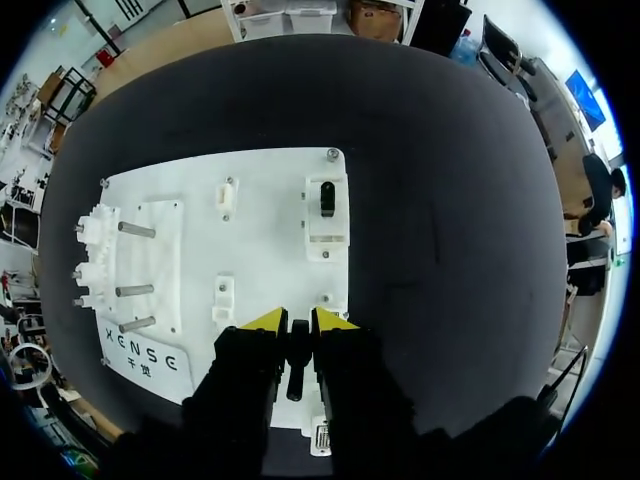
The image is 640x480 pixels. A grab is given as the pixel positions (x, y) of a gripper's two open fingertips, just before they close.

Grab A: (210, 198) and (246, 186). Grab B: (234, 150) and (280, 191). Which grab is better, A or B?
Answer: A

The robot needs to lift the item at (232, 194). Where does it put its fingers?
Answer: [[209, 198], [247, 197]]

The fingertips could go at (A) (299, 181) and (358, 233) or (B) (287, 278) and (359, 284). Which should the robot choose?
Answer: A

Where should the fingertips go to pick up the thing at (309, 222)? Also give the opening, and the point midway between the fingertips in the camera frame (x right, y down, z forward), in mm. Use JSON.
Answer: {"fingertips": [[301, 208], [349, 207]], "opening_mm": 31, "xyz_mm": [12, -16, 135]}

